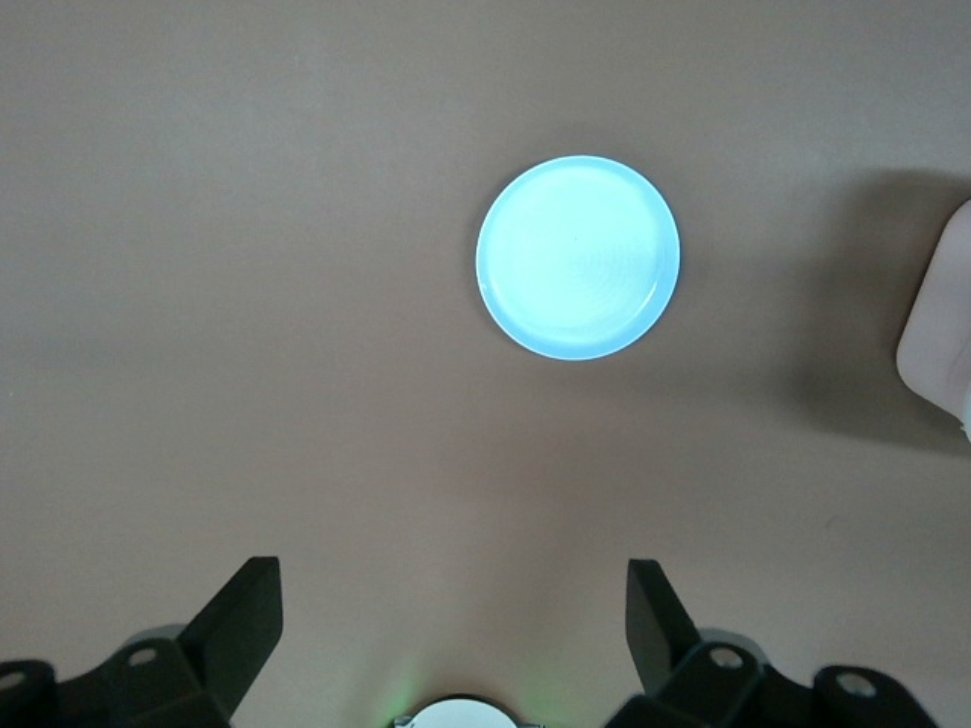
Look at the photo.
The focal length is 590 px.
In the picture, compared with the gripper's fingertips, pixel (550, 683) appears lower.
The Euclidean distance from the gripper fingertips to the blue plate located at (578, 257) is 42.9 centimeters.
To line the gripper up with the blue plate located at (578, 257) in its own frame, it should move 9.2 centimeters to the right and 13.4 centimeters up.
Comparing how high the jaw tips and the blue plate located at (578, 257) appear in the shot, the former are lower.
